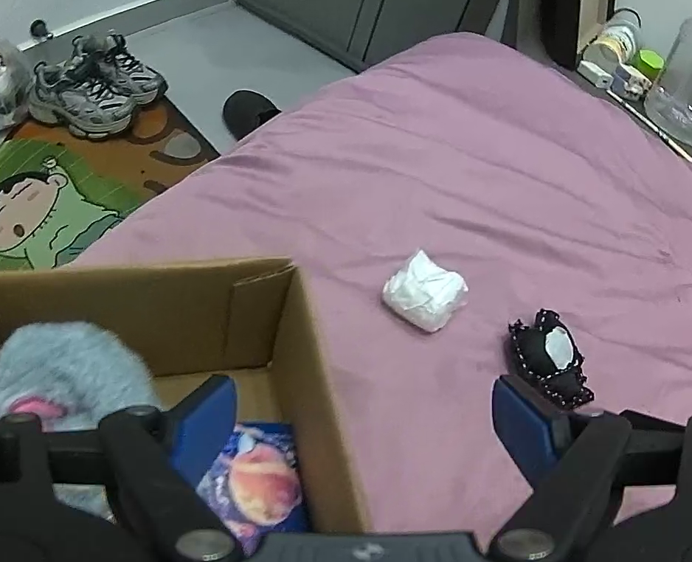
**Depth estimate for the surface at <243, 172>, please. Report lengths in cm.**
~38.7 cm

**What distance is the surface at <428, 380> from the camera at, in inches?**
~12.6 in

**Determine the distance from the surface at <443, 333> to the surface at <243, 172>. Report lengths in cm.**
~18.0 cm

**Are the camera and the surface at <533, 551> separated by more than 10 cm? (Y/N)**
N

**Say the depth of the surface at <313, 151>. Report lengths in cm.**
~41.1 cm

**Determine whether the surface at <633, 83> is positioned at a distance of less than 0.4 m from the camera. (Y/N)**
N

